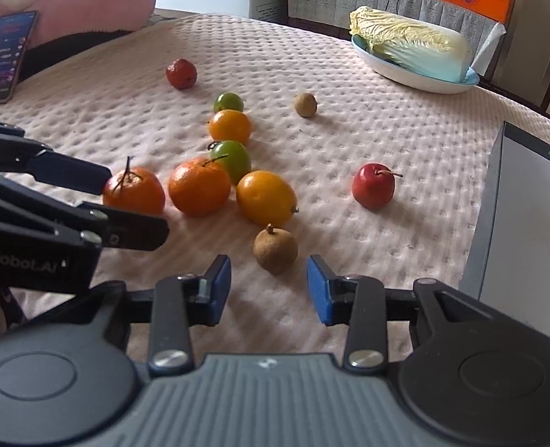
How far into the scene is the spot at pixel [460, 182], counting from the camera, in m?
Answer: About 0.258 m
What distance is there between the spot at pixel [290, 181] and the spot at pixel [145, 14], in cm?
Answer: About 41.6 cm
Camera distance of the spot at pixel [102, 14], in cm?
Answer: About 36.6 cm
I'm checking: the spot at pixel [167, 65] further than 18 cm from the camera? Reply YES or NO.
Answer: YES
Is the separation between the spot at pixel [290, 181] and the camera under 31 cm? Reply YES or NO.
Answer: YES
